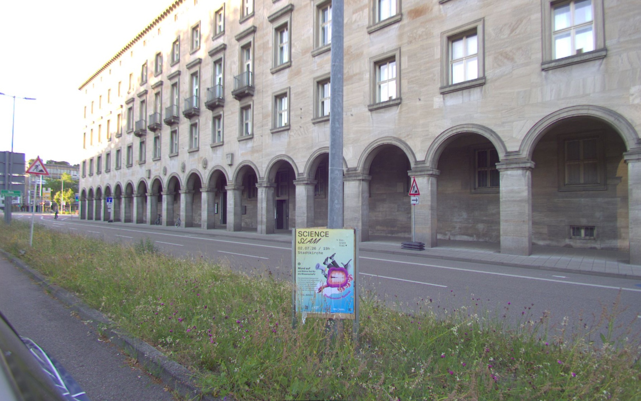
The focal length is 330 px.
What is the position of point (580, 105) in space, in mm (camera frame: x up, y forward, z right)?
(3010, 11031, 8771)

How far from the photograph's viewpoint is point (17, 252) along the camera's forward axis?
8742 mm

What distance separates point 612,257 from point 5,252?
19637 millimetres

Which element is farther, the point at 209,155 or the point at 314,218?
the point at 209,155

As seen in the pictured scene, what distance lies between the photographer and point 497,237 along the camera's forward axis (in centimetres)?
1567

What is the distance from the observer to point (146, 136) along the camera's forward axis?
3498 centimetres

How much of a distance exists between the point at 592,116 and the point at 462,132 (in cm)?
406

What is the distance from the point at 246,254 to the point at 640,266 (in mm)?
12400

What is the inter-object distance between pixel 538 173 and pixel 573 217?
7.23 feet

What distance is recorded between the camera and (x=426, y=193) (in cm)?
1451

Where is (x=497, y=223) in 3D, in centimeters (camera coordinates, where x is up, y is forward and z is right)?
(-110, 1573, 857)

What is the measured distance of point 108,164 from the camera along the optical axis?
143 ft

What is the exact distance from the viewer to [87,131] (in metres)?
49.7

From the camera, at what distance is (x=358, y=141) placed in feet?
55.5

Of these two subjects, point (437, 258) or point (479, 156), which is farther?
point (479, 156)

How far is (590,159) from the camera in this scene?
539 inches

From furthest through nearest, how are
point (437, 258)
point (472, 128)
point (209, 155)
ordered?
point (209, 155) → point (472, 128) → point (437, 258)

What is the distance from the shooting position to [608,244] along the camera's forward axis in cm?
1307

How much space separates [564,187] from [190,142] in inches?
1030

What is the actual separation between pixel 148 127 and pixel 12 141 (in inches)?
486

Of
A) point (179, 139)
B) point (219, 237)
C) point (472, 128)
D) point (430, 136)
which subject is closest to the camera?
point (472, 128)

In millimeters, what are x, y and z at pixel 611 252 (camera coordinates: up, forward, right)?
(-1932, 12482, 11084)

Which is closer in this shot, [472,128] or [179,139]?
[472,128]
